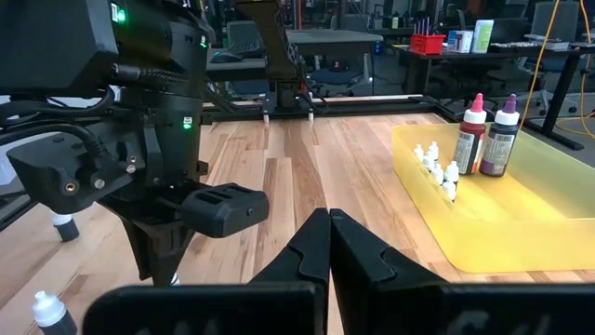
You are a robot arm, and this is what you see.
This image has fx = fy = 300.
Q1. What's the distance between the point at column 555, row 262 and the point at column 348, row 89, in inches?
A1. 100.4 inches

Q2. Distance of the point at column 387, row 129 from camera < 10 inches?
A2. no

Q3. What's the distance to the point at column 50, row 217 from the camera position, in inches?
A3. 14.7 inches

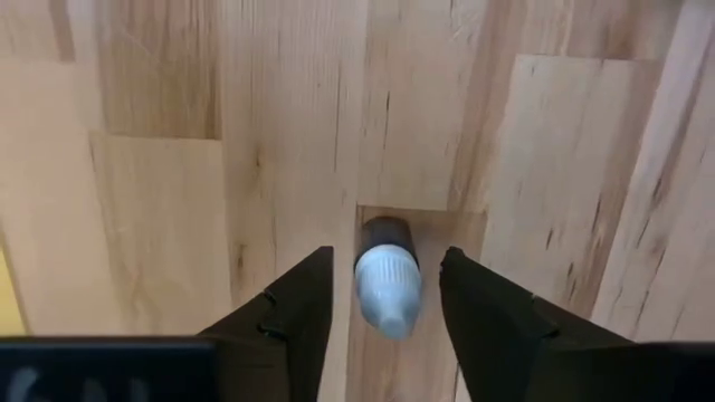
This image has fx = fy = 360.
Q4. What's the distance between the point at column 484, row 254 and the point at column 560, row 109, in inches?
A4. 2.0 inches

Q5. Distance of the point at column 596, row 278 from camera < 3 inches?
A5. no

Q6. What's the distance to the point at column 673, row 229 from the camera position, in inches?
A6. 4.7 inches

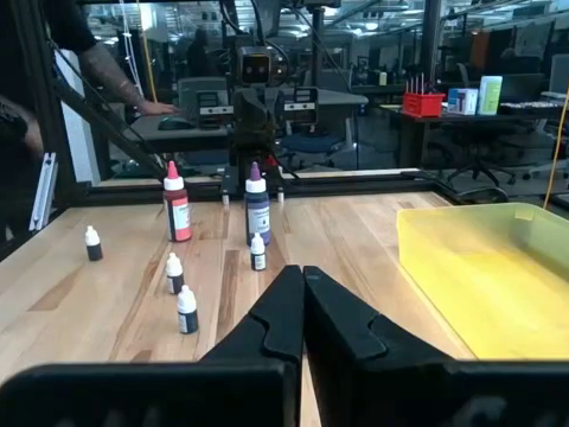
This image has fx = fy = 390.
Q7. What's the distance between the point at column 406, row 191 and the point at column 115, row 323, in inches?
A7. 24.0 inches

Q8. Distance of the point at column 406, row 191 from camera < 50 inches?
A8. yes

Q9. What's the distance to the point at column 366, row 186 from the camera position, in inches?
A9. 31.1 inches

